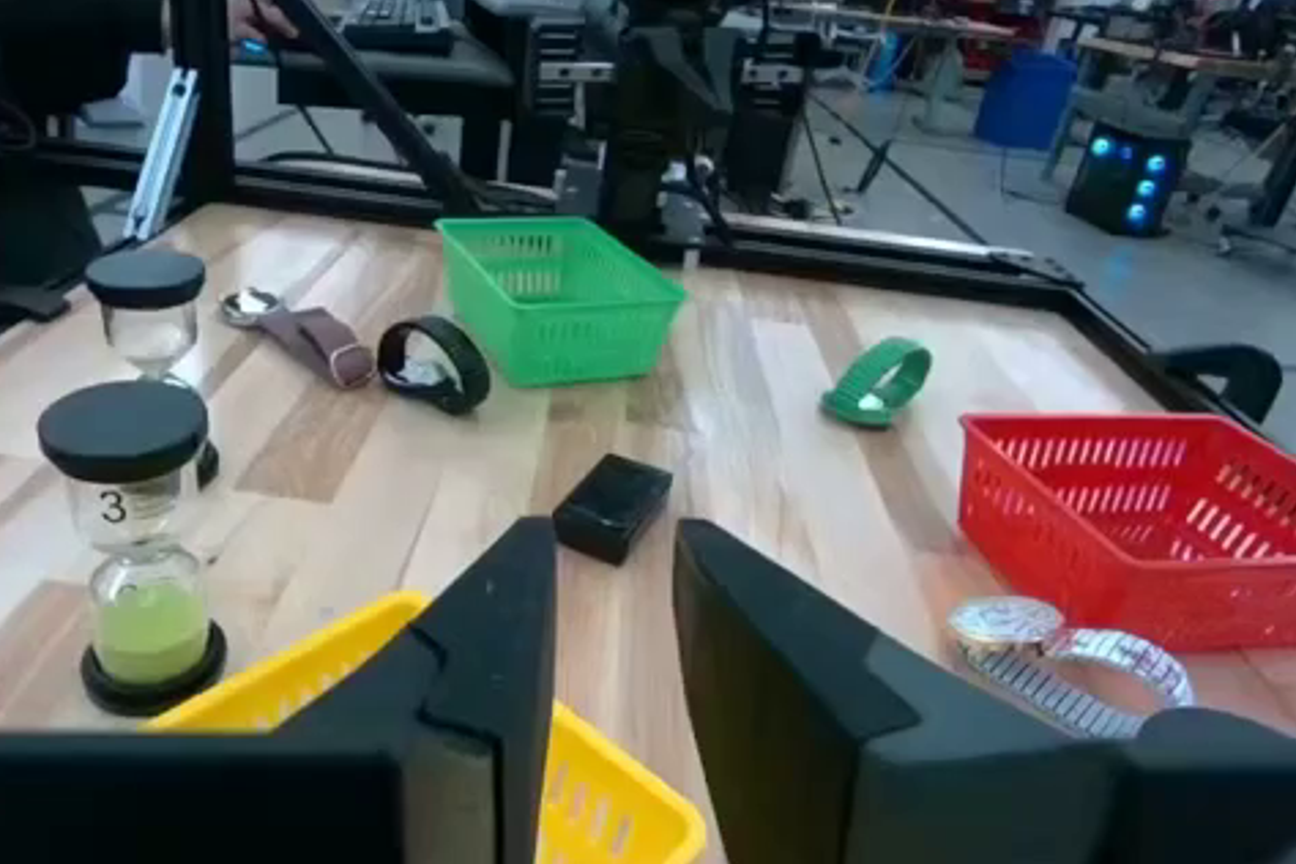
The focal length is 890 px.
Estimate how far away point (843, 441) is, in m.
0.500
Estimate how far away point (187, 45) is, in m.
0.700
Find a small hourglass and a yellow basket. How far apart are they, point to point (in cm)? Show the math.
Small hourglass: at (127, 427), depth ≈ 25.2 cm
Yellow basket: at (619, 832), depth ≈ 21.9 cm
Difference in the image plane ≈ 16.9 cm
Depth difference = 25.2 - 21.9 = 3.3 cm
Total distance = sqrt(difference in the image plane^2 + depth difference^2) = sqrt(16.9^2 + 3.3^2) = 17.2 cm
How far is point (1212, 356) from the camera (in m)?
0.589
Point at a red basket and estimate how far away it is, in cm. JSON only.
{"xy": [1146, 520], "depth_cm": 44.6}
